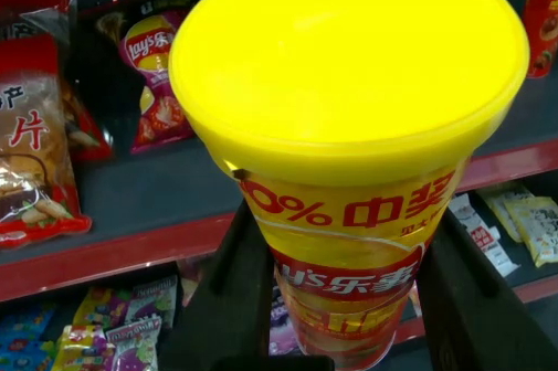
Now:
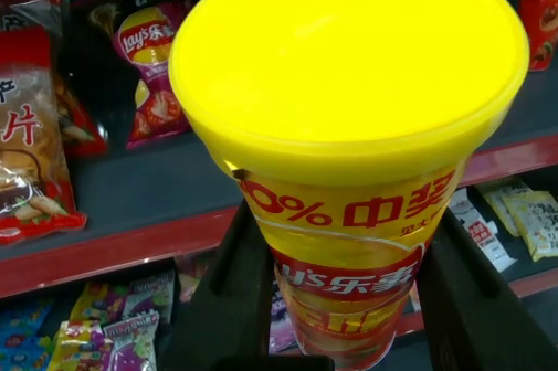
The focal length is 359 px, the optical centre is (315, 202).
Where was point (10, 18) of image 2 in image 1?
[19, 26]
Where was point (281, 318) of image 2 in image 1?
[282, 323]
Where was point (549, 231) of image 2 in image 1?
[552, 236]
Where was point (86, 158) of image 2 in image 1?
[91, 163]
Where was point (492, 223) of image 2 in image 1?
[494, 229]
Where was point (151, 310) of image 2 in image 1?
[154, 315]
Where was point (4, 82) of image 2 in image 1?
[13, 88]
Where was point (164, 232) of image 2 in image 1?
[167, 235]
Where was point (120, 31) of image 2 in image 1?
[127, 38]
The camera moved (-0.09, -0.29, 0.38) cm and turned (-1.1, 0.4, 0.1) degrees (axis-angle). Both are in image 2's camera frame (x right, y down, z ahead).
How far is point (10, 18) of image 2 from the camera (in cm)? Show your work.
Match in image 1: (19, 26)
Lens distortion: too large to triangulate
Estimated depth ≈ 43.8 cm
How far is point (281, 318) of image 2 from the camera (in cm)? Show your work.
Match in image 1: (282, 323)
Lens distortion: small
Without the rotation = (282, 323) rotated by (1.1, -0.4, -0.1) degrees = (280, 316)
Shift in y = 316 - 318 = -2 px, too small to triangulate
Estimated depth ≈ 72.0 cm
